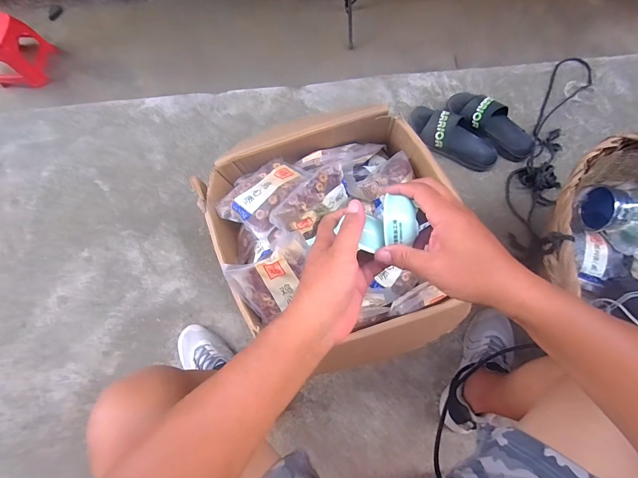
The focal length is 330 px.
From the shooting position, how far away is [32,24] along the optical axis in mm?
1755

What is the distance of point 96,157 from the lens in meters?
1.01

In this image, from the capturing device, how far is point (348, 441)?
2.512ft

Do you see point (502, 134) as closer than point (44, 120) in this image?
Yes

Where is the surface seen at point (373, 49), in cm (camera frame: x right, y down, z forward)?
(25.9, -90.3, 158.0)

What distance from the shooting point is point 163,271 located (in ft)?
2.94

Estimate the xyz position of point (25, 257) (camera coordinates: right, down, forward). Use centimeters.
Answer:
(-80.7, 5.0, 91.7)

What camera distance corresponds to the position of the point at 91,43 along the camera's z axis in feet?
5.80

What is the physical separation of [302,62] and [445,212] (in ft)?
4.88

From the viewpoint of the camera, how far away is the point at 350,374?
32.00 inches

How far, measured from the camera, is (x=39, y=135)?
104.5 centimetres

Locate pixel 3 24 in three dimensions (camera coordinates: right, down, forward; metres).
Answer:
(-1.493, -1.016, 1.573)

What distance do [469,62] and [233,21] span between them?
46.80 inches

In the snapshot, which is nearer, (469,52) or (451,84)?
(451,84)

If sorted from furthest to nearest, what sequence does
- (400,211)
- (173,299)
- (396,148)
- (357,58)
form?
1. (357,58)
2. (173,299)
3. (396,148)
4. (400,211)

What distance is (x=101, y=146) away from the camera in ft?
3.35

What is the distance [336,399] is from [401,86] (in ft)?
2.97

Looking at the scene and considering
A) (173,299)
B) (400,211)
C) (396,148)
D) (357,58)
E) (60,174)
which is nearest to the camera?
(400,211)

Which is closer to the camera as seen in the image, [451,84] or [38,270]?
[38,270]

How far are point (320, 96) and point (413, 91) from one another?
0.28 metres

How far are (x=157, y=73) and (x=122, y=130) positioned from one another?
0.85 metres

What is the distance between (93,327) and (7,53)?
1.58 meters

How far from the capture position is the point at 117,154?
39.64 inches
